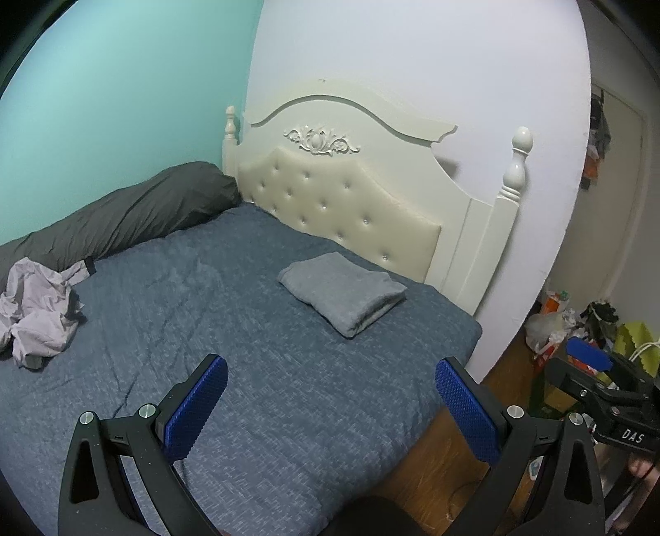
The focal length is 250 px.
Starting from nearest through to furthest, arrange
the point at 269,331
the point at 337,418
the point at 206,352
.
the point at 337,418, the point at 206,352, the point at 269,331

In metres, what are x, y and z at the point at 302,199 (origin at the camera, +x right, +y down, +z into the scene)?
(-0.125, -0.337, 0.971)

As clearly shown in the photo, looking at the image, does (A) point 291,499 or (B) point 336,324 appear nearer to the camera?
(A) point 291,499

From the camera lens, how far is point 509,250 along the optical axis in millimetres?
664

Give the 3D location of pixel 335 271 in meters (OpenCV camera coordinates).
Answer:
(0.005, -0.044, 0.756)

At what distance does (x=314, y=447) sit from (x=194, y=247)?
2.659 ft

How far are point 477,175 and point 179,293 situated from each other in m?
0.94

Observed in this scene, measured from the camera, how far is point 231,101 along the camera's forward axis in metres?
1.00

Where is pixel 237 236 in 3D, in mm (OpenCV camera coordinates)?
(-377, -194, 958)

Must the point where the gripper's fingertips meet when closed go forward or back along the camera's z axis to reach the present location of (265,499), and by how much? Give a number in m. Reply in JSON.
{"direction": "forward", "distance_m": 0.173}

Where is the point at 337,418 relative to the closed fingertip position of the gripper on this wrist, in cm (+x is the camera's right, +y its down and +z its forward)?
(0.6, 21.1, 31.5)

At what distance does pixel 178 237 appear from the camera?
92.2cm

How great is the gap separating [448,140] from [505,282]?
1.566ft

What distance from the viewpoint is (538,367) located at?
1188 millimetres

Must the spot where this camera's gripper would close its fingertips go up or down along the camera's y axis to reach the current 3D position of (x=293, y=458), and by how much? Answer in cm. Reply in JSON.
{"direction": "down", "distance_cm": 25.6}

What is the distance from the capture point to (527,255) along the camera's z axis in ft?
2.08

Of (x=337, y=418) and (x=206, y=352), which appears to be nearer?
(x=337, y=418)

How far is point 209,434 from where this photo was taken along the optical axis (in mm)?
368

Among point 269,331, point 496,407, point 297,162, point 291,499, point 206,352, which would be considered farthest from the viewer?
point 297,162

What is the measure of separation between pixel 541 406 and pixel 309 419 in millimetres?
1313

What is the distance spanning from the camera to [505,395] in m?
1.11

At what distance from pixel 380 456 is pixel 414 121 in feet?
2.63

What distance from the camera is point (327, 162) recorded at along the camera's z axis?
2.731 feet

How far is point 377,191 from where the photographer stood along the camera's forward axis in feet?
2.53

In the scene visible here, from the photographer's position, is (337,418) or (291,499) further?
(337,418)

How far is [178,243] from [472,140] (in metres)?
1.08

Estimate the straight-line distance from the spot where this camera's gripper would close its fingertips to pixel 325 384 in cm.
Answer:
41.0
